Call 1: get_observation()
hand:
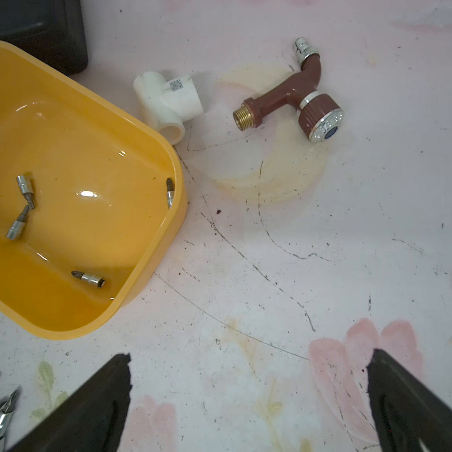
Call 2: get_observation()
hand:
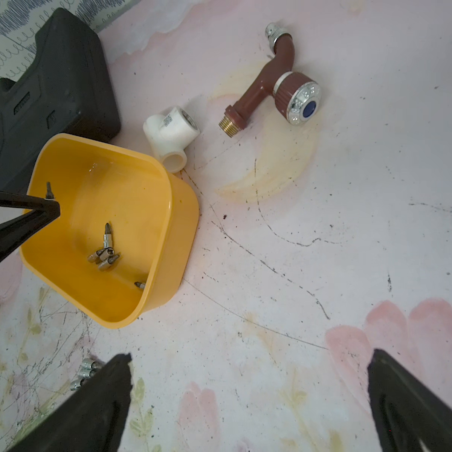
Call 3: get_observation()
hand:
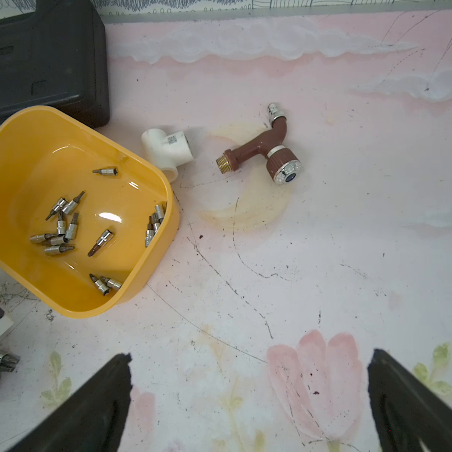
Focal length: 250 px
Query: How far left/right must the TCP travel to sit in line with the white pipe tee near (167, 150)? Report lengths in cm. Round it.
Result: left by 10cm
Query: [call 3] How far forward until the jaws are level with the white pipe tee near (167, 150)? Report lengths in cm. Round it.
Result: around 26cm
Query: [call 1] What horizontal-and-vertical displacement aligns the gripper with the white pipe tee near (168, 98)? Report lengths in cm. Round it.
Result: left by 8cm; up by 8cm
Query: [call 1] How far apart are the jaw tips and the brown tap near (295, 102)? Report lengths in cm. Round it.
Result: around 23cm
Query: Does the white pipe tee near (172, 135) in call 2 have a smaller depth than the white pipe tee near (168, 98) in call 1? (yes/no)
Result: no
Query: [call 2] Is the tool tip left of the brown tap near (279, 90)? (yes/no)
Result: yes
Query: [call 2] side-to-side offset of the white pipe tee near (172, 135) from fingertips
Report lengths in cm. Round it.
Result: left by 9cm
